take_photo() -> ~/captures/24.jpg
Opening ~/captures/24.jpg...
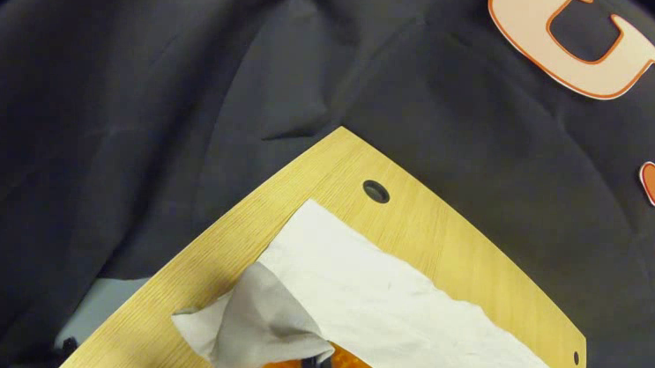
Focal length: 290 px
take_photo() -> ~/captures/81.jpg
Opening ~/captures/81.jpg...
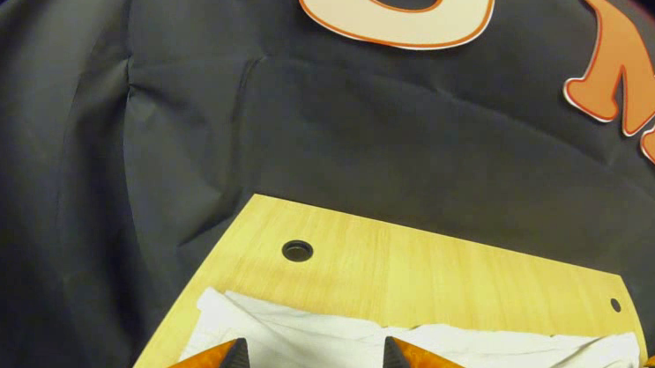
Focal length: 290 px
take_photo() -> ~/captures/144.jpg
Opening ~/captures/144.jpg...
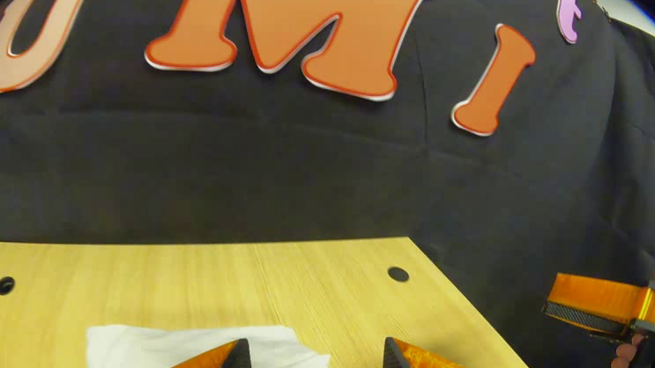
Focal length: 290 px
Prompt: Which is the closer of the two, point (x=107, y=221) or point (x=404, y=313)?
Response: point (x=107, y=221)

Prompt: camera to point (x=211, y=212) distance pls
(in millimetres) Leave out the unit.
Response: 508

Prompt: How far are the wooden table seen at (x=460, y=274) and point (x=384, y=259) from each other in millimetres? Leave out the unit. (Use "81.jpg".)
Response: 152

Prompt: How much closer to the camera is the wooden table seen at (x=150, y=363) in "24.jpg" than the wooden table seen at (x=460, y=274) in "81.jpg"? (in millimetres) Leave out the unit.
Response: 309

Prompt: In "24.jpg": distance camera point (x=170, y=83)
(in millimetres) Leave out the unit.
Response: 353

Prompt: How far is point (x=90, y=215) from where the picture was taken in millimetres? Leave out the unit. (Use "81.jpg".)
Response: 356

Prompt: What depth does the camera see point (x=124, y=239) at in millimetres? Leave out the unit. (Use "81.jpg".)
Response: 427

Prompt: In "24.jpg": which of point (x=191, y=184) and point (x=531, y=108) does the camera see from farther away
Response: point (x=191, y=184)

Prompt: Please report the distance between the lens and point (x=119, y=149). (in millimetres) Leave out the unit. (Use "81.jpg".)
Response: 385

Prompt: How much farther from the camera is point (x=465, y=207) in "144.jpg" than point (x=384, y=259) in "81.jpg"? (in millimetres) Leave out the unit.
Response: 254

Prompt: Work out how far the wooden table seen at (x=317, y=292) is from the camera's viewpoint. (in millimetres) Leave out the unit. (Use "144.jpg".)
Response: 514

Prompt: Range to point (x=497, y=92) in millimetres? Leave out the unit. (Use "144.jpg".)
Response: 505

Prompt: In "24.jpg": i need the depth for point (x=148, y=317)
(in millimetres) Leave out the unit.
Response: 183

